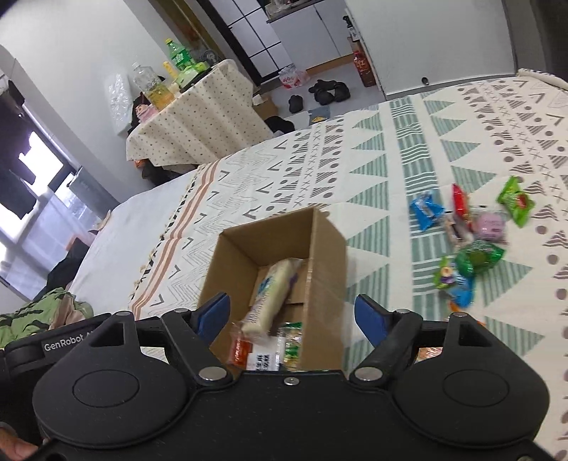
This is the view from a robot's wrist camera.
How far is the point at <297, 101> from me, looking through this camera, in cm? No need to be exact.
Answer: Roughly 192 cm.
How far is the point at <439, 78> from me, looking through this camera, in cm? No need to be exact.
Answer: Roughly 118 cm.
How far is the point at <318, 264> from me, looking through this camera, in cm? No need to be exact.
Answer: Roughly 25 cm.
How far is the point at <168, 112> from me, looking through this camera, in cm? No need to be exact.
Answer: Roughly 79 cm.
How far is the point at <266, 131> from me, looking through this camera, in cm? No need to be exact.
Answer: Roughly 102 cm.
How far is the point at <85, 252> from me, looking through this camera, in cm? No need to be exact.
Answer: Roughly 203 cm.
